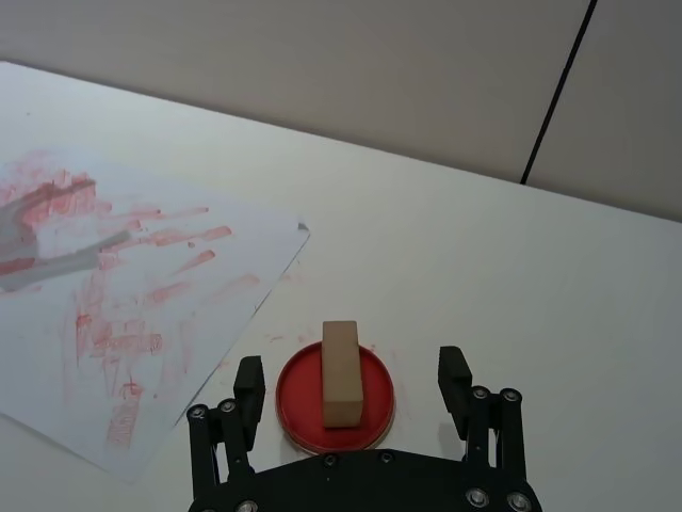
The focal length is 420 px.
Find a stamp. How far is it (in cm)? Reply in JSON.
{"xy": [342, 372], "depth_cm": 21.6}
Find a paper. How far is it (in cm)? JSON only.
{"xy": [128, 267], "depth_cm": 30.6}
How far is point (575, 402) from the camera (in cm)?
25.2
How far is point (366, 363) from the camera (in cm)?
25.6
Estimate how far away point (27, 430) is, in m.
0.226
